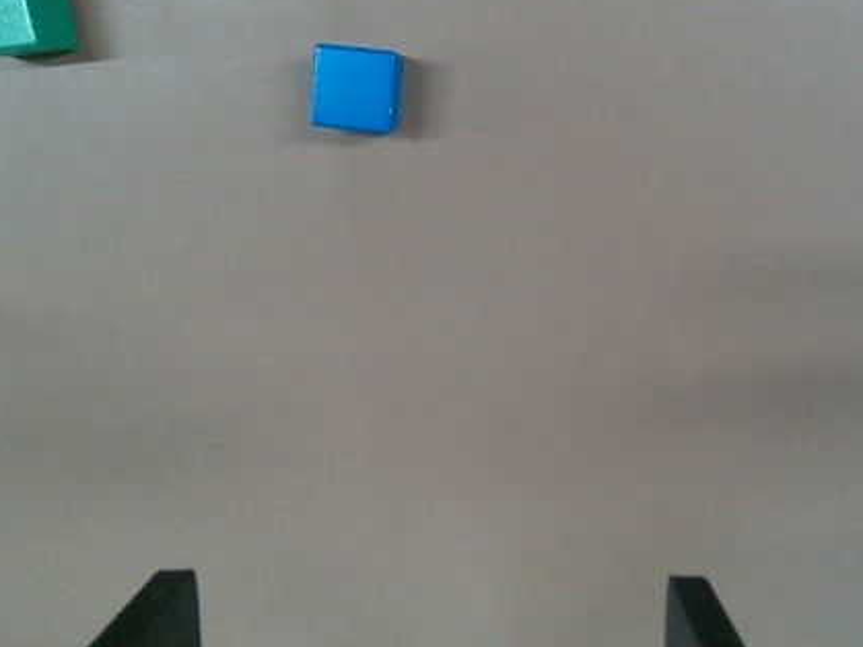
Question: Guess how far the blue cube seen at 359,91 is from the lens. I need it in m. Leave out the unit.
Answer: 0.488

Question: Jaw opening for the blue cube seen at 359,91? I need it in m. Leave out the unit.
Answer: 0.055

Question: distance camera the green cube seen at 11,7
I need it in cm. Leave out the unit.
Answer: 47.7

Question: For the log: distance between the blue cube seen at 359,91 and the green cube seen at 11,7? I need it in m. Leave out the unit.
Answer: 0.215

